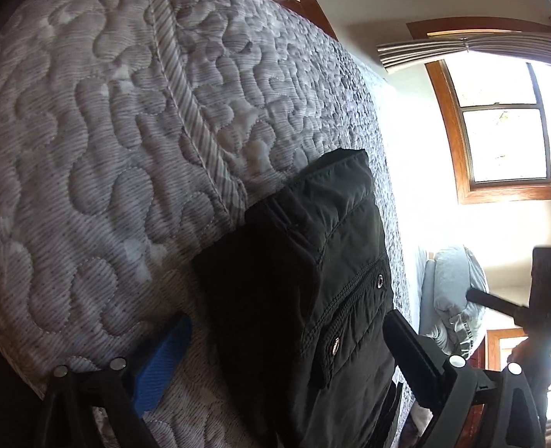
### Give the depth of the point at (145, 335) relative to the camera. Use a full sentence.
From where the picture was taken, the point at (145, 335) is about 85 mm away.

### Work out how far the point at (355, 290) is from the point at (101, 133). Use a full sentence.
The real-world distance between the point at (355, 290) and the point at (101, 133) is approximately 177 mm.

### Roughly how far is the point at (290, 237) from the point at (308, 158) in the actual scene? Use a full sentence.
distance from the point at (290, 237) to the point at (308, 158) is roughly 107 mm

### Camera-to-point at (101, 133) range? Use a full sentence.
The depth of the point at (101, 133) is 78 mm.

